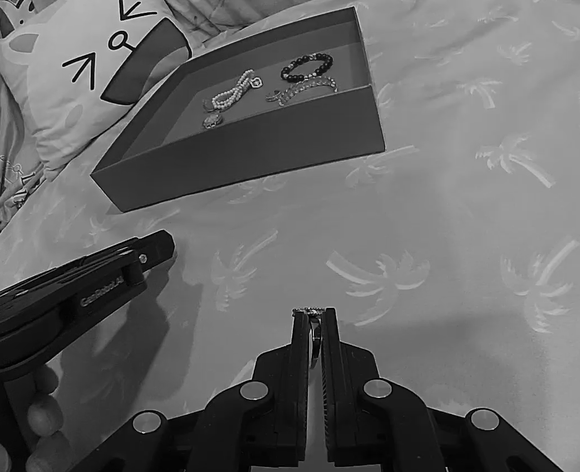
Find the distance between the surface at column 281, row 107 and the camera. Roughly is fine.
Roughly 202 mm
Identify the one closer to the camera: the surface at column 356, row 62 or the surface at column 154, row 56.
The surface at column 356, row 62
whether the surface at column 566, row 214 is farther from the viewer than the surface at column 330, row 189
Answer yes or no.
No
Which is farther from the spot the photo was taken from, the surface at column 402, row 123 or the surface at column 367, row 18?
The surface at column 367, row 18
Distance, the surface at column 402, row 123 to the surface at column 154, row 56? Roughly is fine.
Roughly 477 mm
